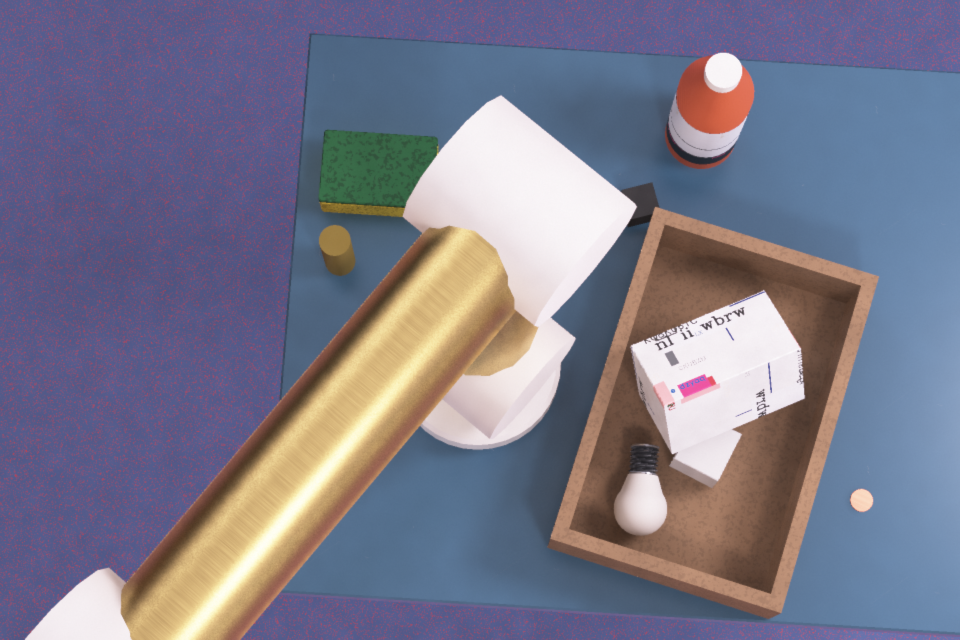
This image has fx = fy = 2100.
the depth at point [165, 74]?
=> Approximately 2.9 m.
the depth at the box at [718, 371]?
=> Approximately 1.7 m.
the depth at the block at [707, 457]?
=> Approximately 1.8 m.
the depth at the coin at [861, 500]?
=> Approximately 1.8 m.
